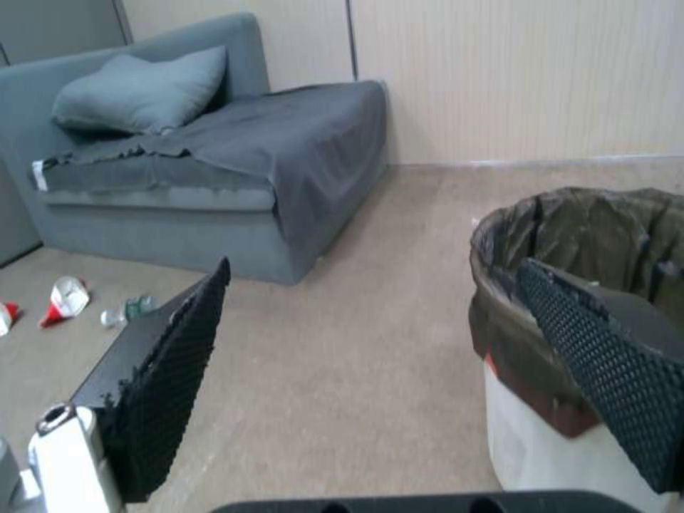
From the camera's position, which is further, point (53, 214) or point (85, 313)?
point (53, 214)

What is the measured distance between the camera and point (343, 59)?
1453mm

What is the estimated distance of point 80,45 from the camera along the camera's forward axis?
167.1cm

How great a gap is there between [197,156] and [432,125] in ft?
3.05

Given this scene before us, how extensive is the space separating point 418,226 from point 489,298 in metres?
0.75

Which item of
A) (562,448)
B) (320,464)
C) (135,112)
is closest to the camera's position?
(562,448)

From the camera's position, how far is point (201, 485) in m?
0.54

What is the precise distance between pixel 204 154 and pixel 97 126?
2.759 feet

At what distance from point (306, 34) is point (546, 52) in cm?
91.3

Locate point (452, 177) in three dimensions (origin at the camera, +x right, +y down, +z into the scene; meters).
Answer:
(0.428, -0.251, 1.360)

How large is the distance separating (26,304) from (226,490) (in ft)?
3.60

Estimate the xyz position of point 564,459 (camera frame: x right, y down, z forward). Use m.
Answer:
(0.225, 0.149, 0.352)

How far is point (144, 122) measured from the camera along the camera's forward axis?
50.38 inches

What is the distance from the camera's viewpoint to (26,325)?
3.457 feet

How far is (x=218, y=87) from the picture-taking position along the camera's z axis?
4.882 ft

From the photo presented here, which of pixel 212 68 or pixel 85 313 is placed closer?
pixel 85 313

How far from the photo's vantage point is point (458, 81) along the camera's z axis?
131.4 centimetres

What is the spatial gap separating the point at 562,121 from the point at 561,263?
0.96 meters

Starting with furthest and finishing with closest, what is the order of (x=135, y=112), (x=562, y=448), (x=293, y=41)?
1. (x=293, y=41)
2. (x=135, y=112)
3. (x=562, y=448)

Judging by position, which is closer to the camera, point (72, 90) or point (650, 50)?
point (650, 50)

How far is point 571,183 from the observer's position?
115.8 cm

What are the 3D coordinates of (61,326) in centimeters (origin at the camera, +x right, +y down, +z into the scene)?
(-81.8, 13.7, 101.3)

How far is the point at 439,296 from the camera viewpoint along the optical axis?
81.8cm
